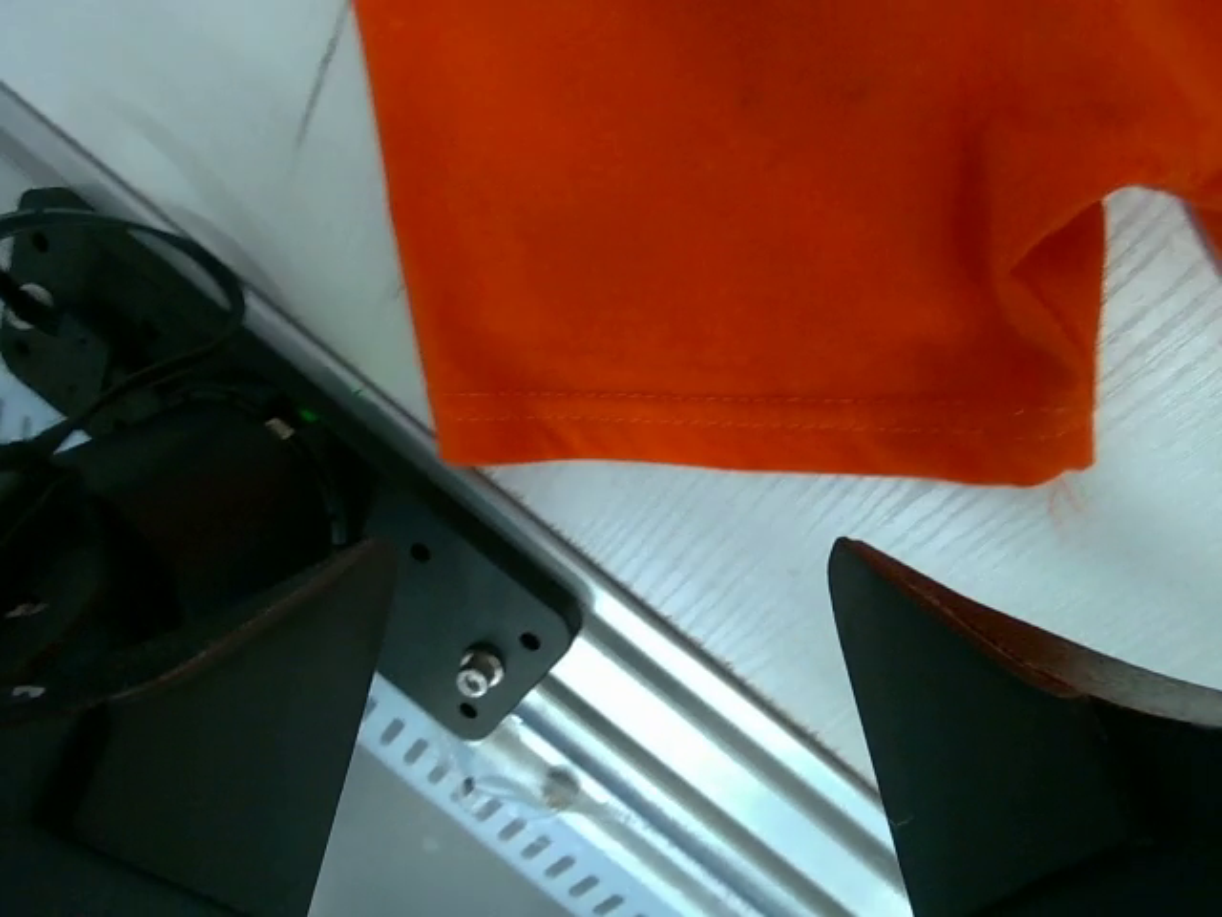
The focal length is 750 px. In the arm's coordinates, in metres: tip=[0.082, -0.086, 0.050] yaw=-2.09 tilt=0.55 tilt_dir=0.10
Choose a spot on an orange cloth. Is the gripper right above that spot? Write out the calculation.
Orange cloth: pixel (728, 234)
Where the gripper would land: (664, 472)
Gap right in the image ≈ 0.013 m
Gap up in the image ≈ 0.057 m
Image right, in the arm's axes = (cos(yaw), sin(yaw)) = (cos(-2.09), sin(-2.09)) = (-0.496, -0.868)
Image up, in the arm's axes = (-sin(yaw), cos(yaw)) = (0.868, -0.496)
Move = gap right * image right + gap up * image up = 0.013 * (-0.496, -0.868) + 0.057 * (0.868, -0.496) = (0.043, -0.040) m
New position = tip + move = (0.082, -0.086) + (0.043, -0.040) = (0.125, -0.126) m
Distance to move = sqrt(0.043^2 + (-0.040)^2) = 0.059 m
Lined up (within 0.02 m)? 0.059 >= 0.02, so no
